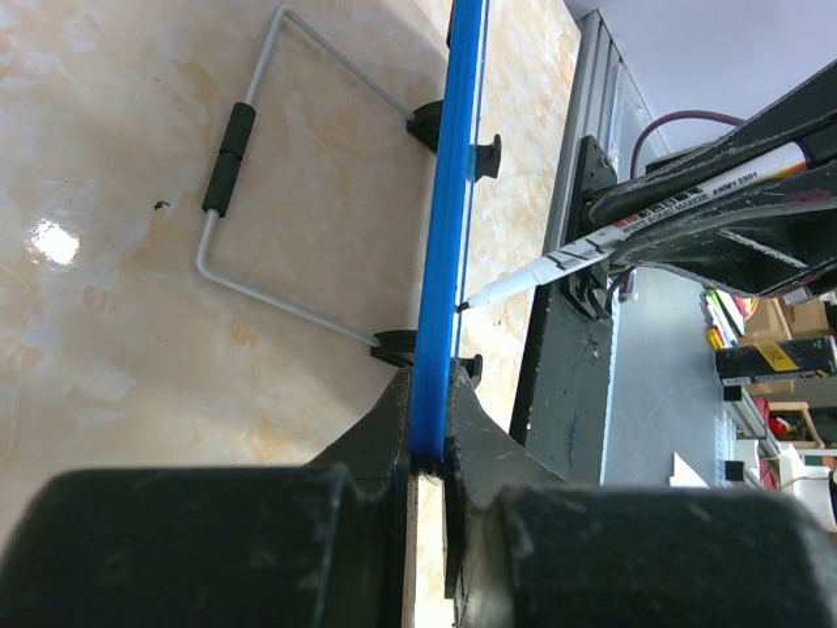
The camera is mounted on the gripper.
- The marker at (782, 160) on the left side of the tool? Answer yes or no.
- no
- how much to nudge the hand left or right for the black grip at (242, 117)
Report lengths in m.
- 0.082 meters left
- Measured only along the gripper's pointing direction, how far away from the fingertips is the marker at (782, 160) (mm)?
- 60 millimeters
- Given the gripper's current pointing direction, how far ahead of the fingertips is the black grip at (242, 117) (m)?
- 0.126 meters
